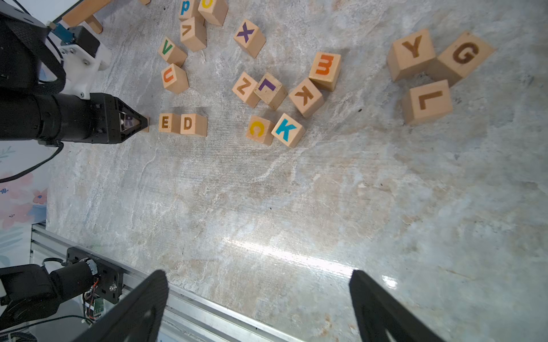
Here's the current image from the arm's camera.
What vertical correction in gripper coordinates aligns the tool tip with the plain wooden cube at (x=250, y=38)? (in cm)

Up by 12.2 cm.

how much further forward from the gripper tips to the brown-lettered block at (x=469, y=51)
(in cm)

14.2 cm.

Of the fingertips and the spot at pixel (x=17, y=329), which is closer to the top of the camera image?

The fingertips.

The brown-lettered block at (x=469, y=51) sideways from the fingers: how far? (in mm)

Right by 188 mm.

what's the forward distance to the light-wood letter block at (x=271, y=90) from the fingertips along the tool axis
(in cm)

20.4 cm.

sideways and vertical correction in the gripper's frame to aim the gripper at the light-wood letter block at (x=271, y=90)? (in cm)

Right by 0.9 cm and up by 6.3 cm.

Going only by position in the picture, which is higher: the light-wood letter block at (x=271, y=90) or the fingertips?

The light-wood letter block at (x=271, y=90).

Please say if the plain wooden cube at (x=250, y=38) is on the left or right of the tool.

Left.

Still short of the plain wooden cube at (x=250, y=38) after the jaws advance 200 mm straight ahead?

Yes.

